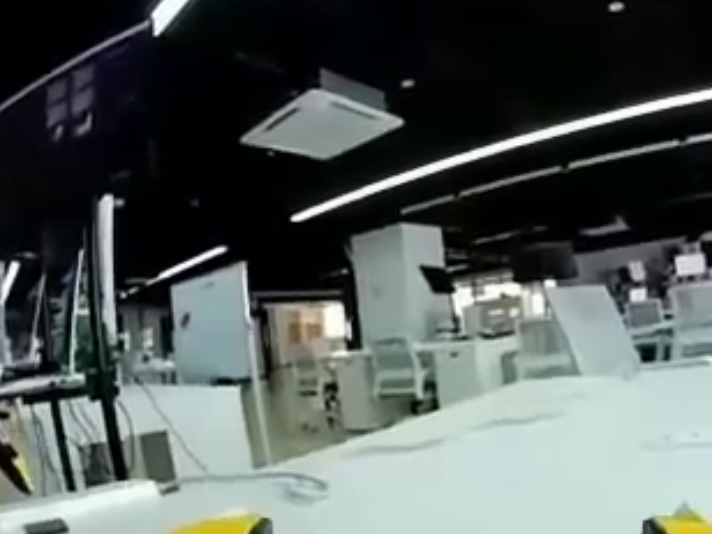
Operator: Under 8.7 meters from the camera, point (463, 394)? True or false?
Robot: True
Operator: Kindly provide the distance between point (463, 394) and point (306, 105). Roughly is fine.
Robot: 2.5 meters
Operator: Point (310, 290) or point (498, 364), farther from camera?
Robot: Point (310, 290)
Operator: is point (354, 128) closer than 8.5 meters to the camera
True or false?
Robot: True
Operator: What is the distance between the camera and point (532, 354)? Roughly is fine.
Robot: 3.6 meters
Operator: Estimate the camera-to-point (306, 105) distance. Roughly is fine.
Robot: 3.3 meters
